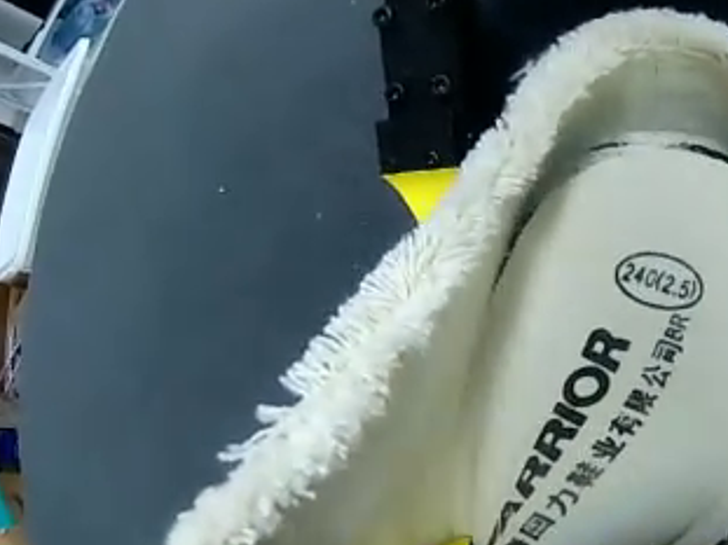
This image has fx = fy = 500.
Q: Need to know the nearer one: point (289,199) or point (457,249).
A: Point (457,249)
Q: From where the camera sits, does point (169,160) lie nearer than the insole at (654,377)? Reply YES or NO.
A: NO
Q: what depth is point (261,352) at
I need it in centimeters. Round it.
A: Approximately 16 cm
Q: Guess how far point (701,504) is from the lens. I need it in centimeters. Round it.
A: Approximately 6 cm
Q: Depth estimate for point (328,101), please. I need it in centimeters. Round it.
A: Approximately 17 cm
Q: So is point (179,454) further from the camera than 40 cm, would you say? Reply YES or NO.
A: NO
Q: Estimate the real-world distance between the insole at (654,377) and point (261,352). I need it in centimeters. Round it.
A: Approximately 12 cm
